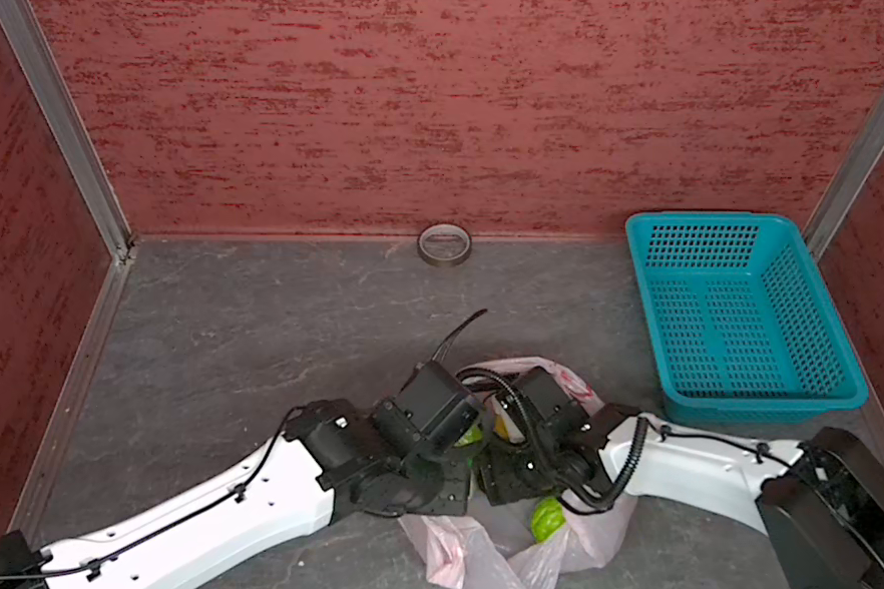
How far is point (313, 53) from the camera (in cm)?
99.9
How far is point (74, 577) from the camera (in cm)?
42.8
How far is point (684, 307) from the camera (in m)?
1.154
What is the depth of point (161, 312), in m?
1.139
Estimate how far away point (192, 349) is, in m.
1.097
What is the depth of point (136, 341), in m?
1.105
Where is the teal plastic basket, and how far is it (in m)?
(745, 326), 1.130 m
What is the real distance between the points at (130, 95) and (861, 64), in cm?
105.1
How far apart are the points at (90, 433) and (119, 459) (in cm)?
6.9
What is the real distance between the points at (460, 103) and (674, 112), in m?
0.318
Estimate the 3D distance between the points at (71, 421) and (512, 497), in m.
0.647
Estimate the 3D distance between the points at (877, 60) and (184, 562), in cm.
109.0
